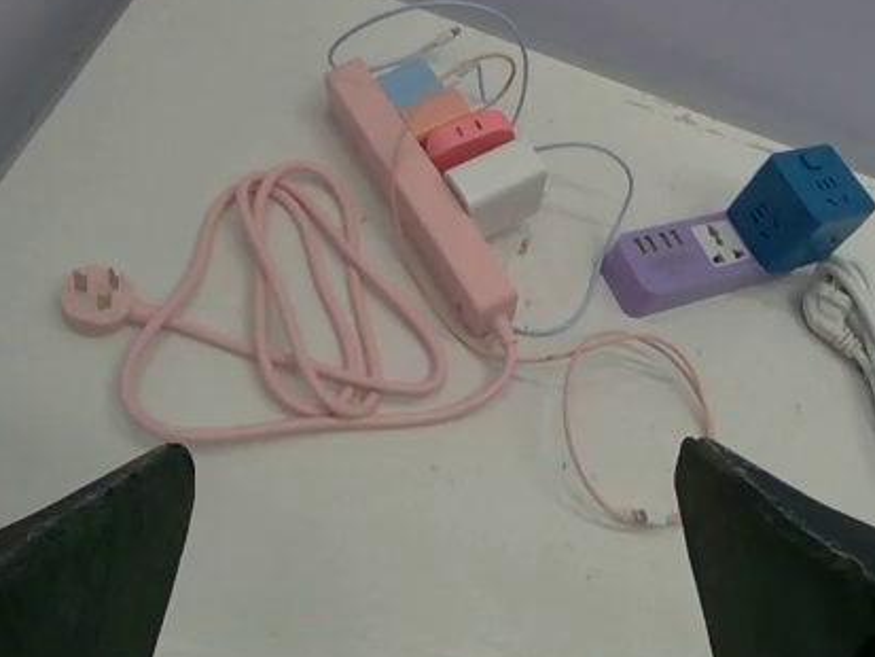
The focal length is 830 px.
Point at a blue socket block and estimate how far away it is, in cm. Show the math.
Position in the image: (804, 202)
Edges: (748, 245), (848, 170)
Apparent size = √((848 - 748)² + (245 - 170)²) = 125 px
Physical size ≈ 8.0 cm
Distance = focal length · physical size / apparent size = 830 · 8.0 / 125 = 53.1 cm
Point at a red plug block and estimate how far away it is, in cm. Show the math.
Position in the image: (465, 138)
Edges: (427, 156), (506, 119)
Apparent size = √((506 - 427)² + (156 - 119)²) = 87 px
Physical size ≈ 5.4 cm
Distance = focal length · physical size / apparent size = 830 · 5.4 / 87 = 51.5 cm
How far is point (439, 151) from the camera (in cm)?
50.1
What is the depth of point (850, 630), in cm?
8.3
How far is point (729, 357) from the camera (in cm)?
55.3
